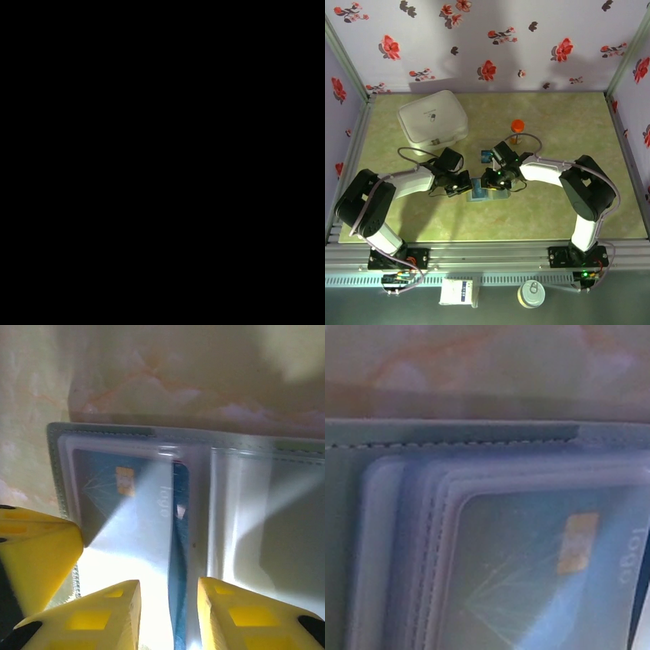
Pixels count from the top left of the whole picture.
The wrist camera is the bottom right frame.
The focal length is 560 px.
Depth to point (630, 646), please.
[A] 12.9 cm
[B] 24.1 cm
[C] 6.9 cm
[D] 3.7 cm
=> A
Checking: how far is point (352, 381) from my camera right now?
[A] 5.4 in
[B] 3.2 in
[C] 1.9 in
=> B
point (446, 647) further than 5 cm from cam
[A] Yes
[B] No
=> A
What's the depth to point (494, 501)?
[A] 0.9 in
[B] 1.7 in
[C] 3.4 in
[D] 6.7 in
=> C
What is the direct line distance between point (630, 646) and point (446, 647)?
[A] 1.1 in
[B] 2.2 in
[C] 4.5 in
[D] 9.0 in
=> B
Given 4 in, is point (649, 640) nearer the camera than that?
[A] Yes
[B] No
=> B
